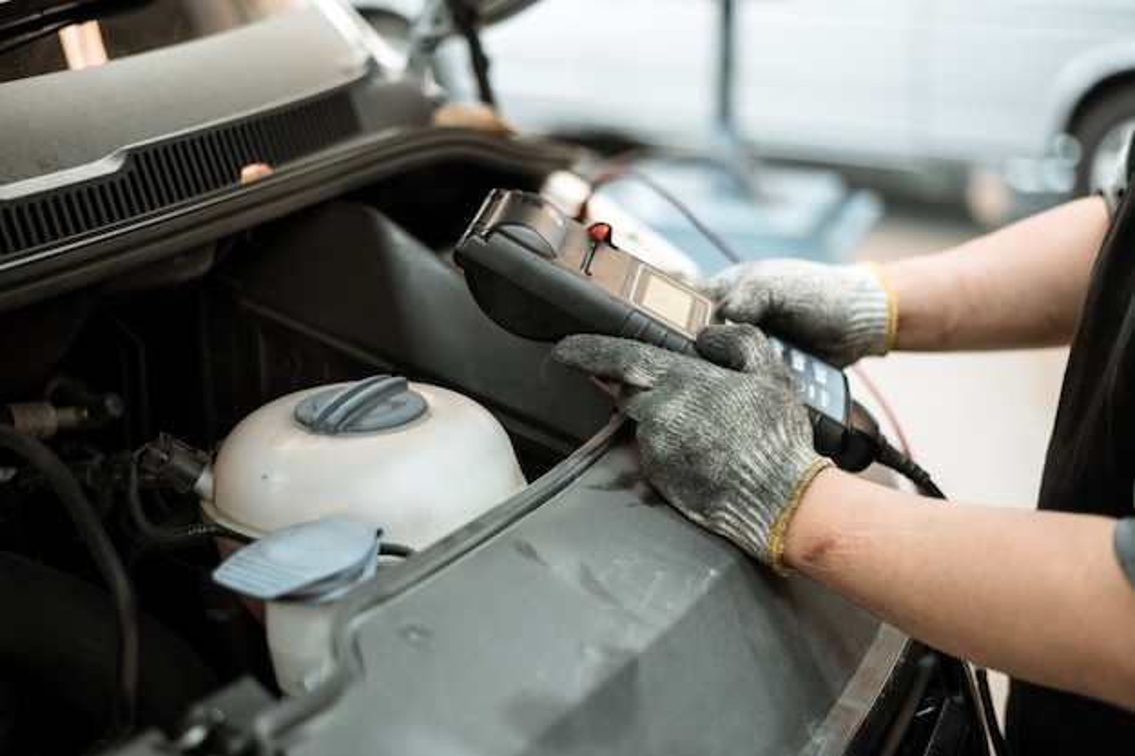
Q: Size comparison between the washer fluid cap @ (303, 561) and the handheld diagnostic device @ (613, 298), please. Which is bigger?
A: handheld diagnostic device
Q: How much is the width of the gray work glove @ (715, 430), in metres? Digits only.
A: 0.091
